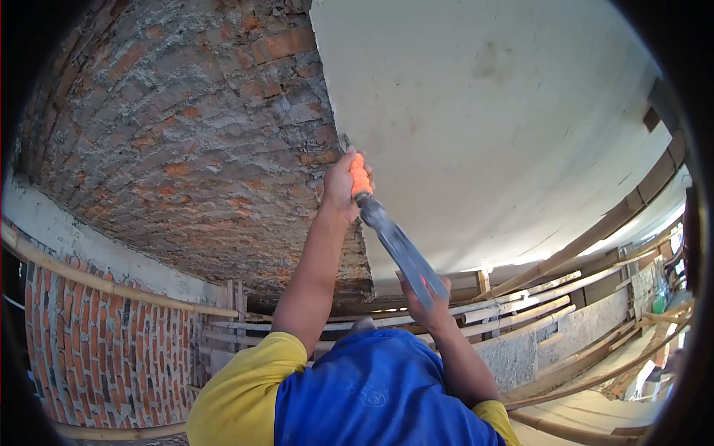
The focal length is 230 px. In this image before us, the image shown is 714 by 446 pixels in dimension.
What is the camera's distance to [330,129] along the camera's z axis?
0.422m

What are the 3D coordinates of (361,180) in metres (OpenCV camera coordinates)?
(0.014, -0.088, 0.331)

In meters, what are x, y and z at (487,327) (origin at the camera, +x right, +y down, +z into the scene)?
(0.943, 0.612, 1.308)

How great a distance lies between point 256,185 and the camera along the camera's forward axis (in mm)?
588

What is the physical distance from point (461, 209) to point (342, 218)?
51.8cm

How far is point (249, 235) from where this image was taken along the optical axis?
3.013 ft

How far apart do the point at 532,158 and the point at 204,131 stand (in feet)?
2.611

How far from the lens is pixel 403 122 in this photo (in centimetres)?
38.5

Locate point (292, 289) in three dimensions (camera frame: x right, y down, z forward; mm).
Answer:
(-93, 79, 348)

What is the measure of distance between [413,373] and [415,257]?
0.242 meters

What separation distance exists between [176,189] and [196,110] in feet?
1.135

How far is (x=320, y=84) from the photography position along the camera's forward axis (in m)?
0.311

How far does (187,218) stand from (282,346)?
2.490 feet

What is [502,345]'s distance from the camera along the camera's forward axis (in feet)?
3.837

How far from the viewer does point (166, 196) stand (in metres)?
0.572

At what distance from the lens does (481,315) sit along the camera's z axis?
1.287 m

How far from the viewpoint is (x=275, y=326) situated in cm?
34.5
